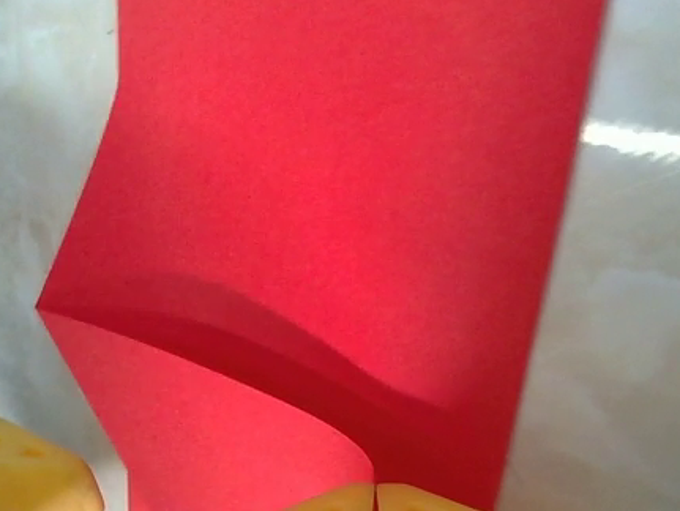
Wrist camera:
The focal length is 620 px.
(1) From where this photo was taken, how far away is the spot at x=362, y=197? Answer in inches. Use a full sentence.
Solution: The spot at x=362, y=197 appears at a camera distance of 3.8 inches.
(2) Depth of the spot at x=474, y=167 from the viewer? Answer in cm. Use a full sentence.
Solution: The z-distance from the camera to the spot at x=474, y=167 is 8.5 centimeters.
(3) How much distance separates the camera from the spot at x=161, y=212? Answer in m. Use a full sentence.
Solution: The range from the camera to the spot at x=161, y=212 is 0.128 meters.
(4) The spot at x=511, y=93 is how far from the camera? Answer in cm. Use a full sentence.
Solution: The distance from the camera to the spot at x=511, y=93 is 7.9 centimeters.
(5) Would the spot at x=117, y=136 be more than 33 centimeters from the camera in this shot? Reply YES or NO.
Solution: NO.
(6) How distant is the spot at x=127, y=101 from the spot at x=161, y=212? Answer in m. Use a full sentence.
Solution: Going straight from the spot at x=161, y=212 to the spot at x=127, y=101 covers 0.023 meters.
